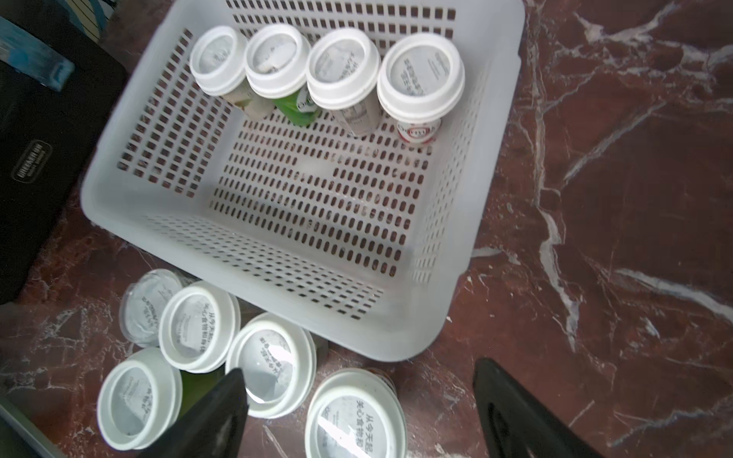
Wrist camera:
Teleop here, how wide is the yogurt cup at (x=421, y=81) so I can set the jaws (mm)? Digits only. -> 69
